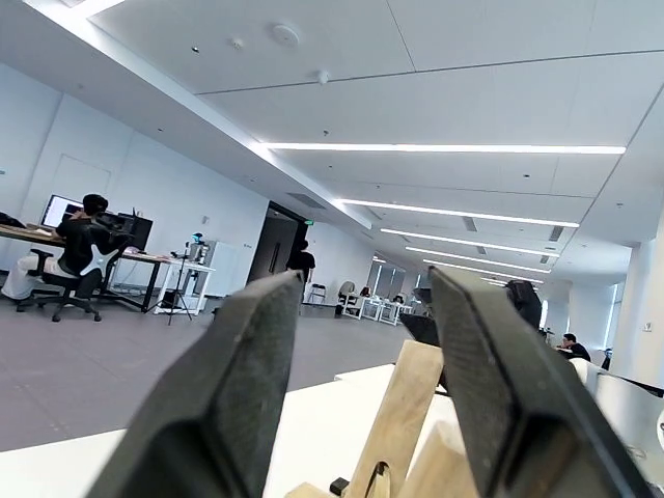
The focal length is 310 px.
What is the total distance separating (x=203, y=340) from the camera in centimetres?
6.3

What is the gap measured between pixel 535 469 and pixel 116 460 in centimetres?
6.7

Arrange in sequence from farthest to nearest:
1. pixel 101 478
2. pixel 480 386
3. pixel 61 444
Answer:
pixel 61 444
pixel 480 386
pixel 101 478

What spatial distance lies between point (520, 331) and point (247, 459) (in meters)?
0.061

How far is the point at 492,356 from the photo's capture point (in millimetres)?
61

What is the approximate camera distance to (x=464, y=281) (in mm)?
77

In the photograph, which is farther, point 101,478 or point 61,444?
point 61,444

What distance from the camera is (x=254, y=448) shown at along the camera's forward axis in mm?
67

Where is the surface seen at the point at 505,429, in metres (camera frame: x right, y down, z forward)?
(0.028, 0.029, 0.056)

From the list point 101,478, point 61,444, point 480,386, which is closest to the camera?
point 101,478

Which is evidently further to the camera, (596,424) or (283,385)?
(283,385)

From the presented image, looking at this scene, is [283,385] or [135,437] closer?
[135,437]

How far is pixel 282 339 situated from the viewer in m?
0.083

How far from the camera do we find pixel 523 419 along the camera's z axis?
0.173ft

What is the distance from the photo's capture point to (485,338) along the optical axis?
2.52 inches

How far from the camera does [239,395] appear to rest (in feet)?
0.200

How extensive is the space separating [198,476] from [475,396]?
5.6 cm

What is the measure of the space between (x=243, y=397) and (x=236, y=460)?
0.44 inches

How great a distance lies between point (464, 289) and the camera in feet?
0.240

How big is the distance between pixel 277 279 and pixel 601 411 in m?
0.072

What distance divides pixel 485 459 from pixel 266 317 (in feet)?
0.182

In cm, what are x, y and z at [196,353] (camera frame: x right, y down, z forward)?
(-3.0, 1.7, 6.1)

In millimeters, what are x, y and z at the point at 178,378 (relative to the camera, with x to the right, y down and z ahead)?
(-31, 20, 57)
